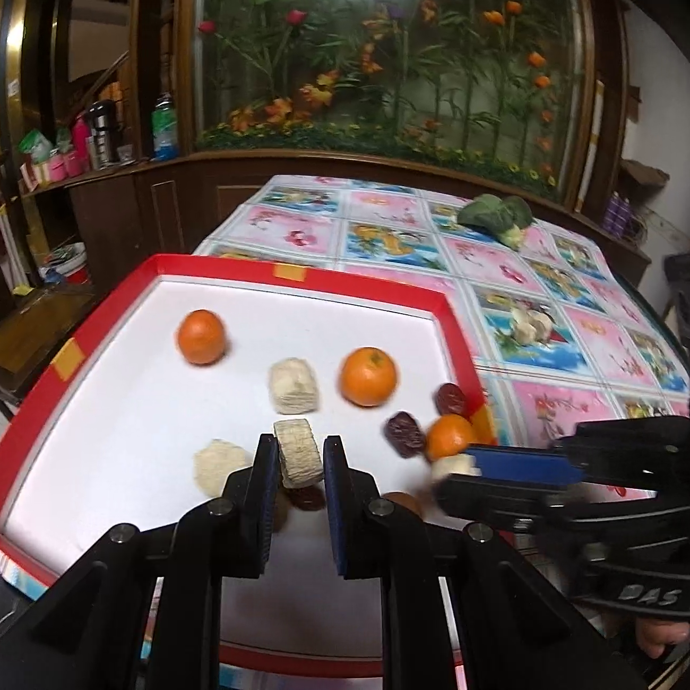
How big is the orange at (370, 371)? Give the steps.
Actual span ≈ 3.2 cm
Edge pixels: (355, 403), (381, 350)
Apparent span = sqrt((381 - 355)^2 + (403 - 350)^2) = 59 px
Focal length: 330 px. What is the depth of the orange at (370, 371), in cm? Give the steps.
Distance = focal length * actual span / apparent span = 330 * 3.2 / 59 = 17.9 cm
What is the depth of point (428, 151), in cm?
105.8
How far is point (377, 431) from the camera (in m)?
0.175
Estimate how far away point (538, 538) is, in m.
0.070
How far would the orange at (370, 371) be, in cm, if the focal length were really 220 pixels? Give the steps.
Distance = focal length * actual span / apparent span = 220 * 3.2 / 59 = 11.9 cm
